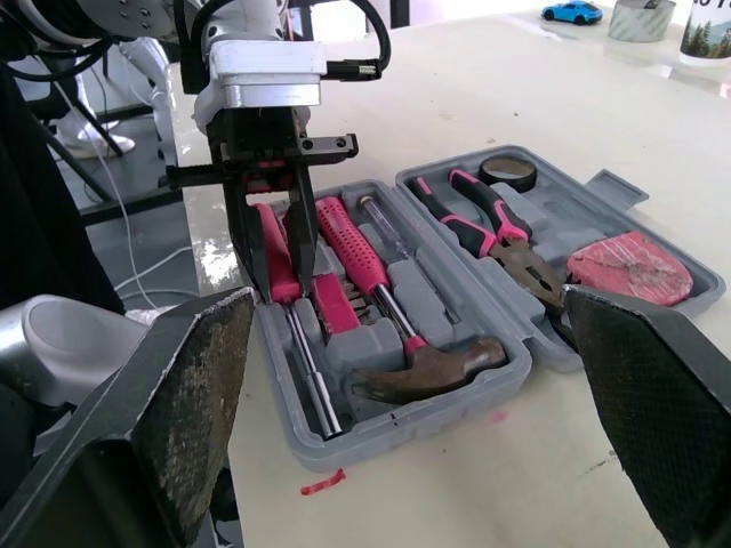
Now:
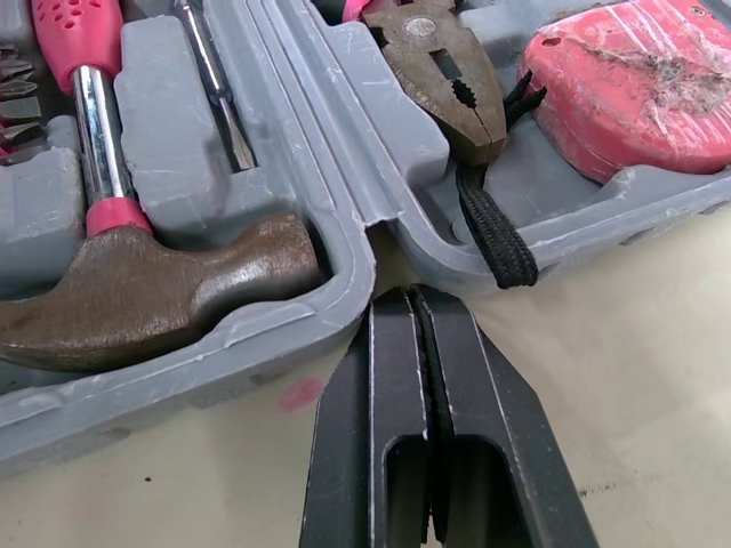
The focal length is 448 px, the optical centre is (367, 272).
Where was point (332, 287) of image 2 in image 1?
[515, 362]
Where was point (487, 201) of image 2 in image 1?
[565, 327]
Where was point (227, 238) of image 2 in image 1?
[460, 349]
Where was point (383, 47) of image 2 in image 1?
[503, 267]
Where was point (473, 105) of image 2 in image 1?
[550, 289]
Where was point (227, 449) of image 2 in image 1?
[479, 434]
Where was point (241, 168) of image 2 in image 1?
[455, 322]
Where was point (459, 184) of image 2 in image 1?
[551, 322]
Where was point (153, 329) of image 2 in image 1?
[453, 380]
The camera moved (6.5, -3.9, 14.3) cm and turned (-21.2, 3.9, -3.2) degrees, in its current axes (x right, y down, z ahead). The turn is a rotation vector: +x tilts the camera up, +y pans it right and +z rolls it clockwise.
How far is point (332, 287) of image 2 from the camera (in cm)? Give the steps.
Match in image 1: (515, 362)
Lens distortion: small
Corrected for the turn = (515, 362) rotated by (21.2, -3.9, 3.2) degrees = (480, 201)
Shift in x = 480 - 332 = 148 px
Pixels from centre = 480 - 367 = 113 px
Depth = (focal length · move right - pixels from centre · move ahead) / shift = (448 · 6.5 - 113 · 14.3) / 148 = (2912 - 1615.9) / 148 = 1296.1 / 148 = 8.8 cm
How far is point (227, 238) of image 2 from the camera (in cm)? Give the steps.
Match in image 1: (460, 349)
Lens distortion: small
Corrected for the turn = (460, 349) rotated by (21.2, -3.9, 3.2) degrees = (429, 186)
Shift in x = 429 - 227 = 202 px
Pixels from centre = 429 - 367 = 62 px
Depth = (focal length · move right - pixels from centre · move ahead) / shift = (448 · 6.5 - 62 · 14.3) / 202 = (2912 - 886.6) / 202 = 2025.4 / 202 = 10.0 cm
